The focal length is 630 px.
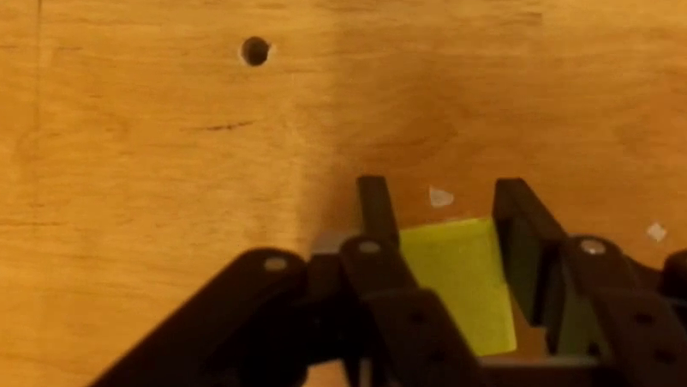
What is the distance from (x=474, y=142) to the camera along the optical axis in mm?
203

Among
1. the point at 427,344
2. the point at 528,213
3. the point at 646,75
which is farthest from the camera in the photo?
the point at 646,75

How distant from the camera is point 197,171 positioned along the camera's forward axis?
0.22 meters

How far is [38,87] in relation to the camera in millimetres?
226

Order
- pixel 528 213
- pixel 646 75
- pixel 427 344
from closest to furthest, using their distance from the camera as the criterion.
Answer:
pixel 427 344, pixel 528 213, pixel 646 75

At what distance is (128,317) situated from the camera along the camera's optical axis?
8.81 inches

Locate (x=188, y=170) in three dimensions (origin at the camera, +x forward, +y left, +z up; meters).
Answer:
(0.219, 0.054, 0.008)

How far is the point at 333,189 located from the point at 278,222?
22mm

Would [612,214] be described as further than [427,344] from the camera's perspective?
Yes

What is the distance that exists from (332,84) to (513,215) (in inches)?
3.26

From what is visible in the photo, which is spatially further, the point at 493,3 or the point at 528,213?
the point at 493,3

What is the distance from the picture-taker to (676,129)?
193mm

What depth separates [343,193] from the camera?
0.21 meters

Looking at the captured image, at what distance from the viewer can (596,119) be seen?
7.73 inches

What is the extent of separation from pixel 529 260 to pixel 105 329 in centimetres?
15.4

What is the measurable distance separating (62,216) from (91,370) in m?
0.06

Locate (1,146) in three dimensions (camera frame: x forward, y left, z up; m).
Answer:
(0.229, 0.126, 0.017)

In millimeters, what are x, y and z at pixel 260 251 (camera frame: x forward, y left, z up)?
(121, 16, -11)

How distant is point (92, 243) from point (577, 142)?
16.9cm

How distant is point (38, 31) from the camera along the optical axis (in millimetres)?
226

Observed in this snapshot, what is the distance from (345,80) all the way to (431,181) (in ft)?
0.14

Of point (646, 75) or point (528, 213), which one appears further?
point (646, 75)

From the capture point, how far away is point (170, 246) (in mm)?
221
